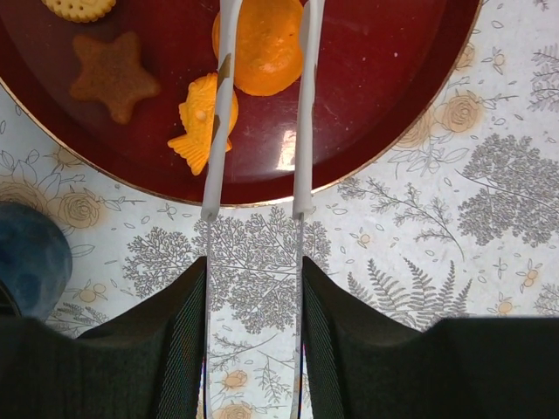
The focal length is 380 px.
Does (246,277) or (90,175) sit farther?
(246,277)

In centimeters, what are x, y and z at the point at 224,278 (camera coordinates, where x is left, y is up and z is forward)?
(4.3, -5.3, 28.6)

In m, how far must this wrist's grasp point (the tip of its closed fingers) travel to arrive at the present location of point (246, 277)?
0.14

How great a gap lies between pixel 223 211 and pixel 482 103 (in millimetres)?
205

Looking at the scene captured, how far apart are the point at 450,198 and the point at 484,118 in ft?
0.21

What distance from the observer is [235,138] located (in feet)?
0.83

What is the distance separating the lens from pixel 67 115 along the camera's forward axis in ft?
0.75

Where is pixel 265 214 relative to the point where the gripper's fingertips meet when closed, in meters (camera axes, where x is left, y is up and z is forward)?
(0.002, 0.017, 0.127)

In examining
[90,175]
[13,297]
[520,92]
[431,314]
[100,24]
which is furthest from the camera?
[431,314]

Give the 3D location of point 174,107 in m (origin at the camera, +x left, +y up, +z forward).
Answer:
(0.068, 0.066, 0.240)

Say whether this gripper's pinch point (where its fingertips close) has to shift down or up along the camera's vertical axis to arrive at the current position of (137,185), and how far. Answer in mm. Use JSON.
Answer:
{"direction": "up", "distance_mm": 35}

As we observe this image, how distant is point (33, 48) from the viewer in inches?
8.49

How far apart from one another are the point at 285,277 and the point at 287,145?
0.338 feet

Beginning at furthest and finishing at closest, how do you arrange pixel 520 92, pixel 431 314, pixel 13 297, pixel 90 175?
pixel 431 314 → pixel 520 92 → pixel 90 175 → pixel 13 297

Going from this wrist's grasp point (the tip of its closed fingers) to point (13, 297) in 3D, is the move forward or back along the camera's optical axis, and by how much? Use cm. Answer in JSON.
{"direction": "forward", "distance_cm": 2.7}

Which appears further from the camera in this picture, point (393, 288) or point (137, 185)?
point (393, 288)

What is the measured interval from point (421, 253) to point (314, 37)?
202 mm

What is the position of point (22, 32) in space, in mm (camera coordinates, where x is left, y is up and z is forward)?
(151, 104, 212)

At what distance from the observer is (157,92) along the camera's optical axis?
22.4 cm

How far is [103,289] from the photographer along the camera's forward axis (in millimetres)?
271

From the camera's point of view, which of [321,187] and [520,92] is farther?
[520,92]

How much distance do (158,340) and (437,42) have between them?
0.851 ft

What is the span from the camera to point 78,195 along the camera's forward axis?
24.9cm

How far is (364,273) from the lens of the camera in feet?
1.00

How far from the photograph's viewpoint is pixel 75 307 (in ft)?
0.89

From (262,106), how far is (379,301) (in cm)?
18.6

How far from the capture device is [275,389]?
0.33 meters
